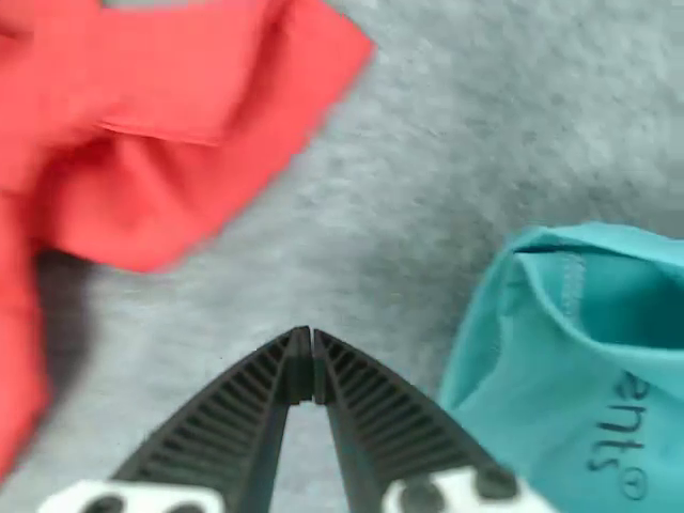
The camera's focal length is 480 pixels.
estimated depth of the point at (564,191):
19.0 cm.
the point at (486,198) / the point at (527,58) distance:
5.8 cm.
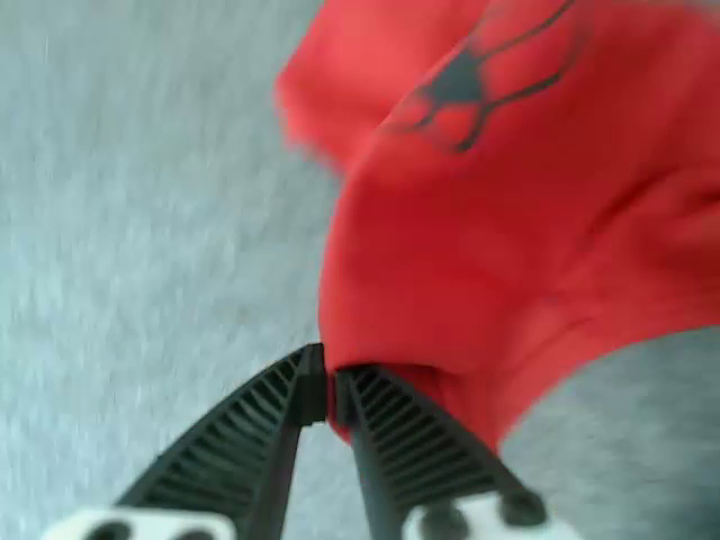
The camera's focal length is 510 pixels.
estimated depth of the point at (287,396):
11.0 cm.
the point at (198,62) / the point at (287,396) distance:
25.3 cm.
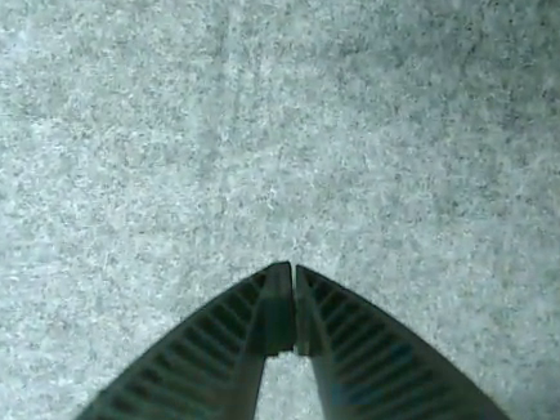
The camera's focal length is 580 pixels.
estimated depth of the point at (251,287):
12.4 cm.
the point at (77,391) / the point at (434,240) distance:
14.4 cm.
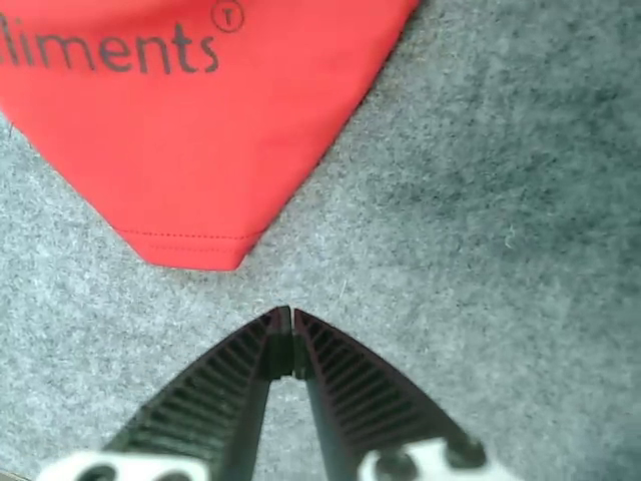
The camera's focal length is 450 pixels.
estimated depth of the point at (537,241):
16.1 cm.
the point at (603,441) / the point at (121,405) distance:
20.0 cm.
